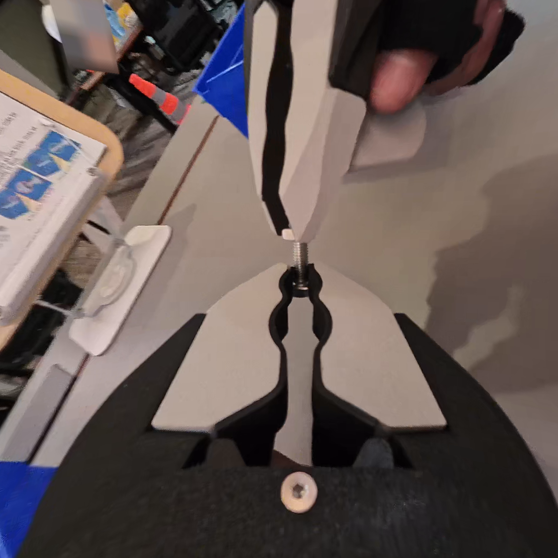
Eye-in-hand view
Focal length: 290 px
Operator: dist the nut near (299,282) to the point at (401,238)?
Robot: Approx. 14.2 cm.
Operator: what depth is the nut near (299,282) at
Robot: Approx. 13.2 cm.
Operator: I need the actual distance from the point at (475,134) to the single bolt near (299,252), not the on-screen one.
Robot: Approx. 21.8 cm.
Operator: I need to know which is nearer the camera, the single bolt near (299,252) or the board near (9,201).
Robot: The single bolt.
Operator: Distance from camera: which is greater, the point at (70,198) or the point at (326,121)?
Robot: The point at (70,198).
